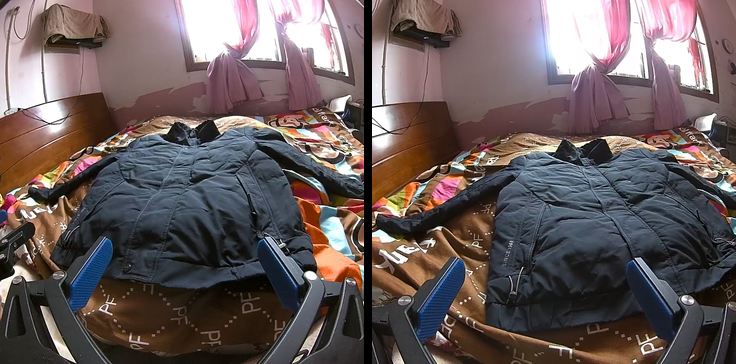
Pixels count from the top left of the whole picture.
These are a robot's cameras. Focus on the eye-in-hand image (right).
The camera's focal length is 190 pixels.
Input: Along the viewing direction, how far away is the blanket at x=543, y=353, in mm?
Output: 149 millimetres
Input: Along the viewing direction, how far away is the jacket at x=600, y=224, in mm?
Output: 312 millimetres
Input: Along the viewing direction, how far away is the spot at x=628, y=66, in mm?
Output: 1396 millimetres
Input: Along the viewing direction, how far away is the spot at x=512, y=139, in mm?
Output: 1178 millimetres
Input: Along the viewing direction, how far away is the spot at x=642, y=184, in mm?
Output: 476 millimetres
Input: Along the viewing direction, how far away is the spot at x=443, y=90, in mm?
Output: 1369 millimetres
